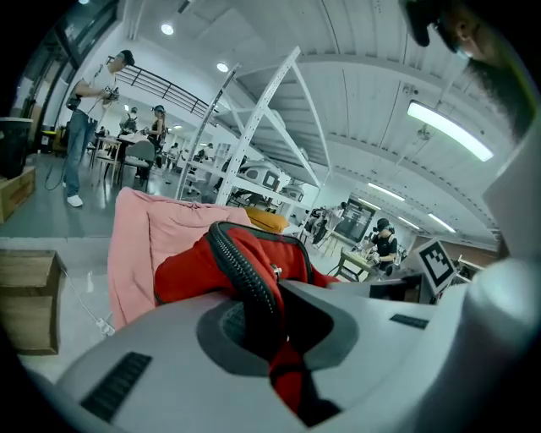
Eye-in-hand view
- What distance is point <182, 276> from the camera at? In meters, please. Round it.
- 0.09 m
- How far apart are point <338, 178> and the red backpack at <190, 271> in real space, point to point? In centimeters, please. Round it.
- 512 cm
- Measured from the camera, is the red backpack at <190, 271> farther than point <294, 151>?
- no
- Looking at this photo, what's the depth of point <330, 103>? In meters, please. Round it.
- 1.60 m
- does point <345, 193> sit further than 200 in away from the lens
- no
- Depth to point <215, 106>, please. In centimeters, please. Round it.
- 78 cm
